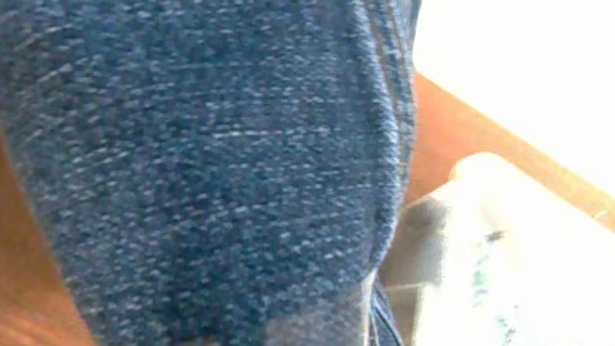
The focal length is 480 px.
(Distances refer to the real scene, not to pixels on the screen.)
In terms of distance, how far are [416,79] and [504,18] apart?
0.358 ft

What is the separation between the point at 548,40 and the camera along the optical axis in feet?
1.709

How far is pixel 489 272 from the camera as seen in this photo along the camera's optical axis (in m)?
0.490

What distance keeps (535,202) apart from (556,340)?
25.2 centimetres

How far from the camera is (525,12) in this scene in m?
0.498

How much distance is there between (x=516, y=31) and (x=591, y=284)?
256 millimetres

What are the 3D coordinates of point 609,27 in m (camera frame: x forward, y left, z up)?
(0.494, -0.288, 0.140)

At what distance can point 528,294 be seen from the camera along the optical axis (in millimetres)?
536

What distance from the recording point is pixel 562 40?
0.518 m

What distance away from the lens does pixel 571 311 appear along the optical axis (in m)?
0.542

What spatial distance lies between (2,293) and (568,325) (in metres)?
0.567

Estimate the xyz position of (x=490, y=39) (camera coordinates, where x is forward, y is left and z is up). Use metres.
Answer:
(0.534, -0.193, 0.142)

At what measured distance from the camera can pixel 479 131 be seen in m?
0.606

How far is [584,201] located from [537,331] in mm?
239

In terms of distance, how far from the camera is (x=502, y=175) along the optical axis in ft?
1.178

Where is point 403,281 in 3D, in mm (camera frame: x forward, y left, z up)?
(362, -68, -79)

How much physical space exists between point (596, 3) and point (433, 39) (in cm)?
14.9

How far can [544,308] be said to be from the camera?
21.70 inches
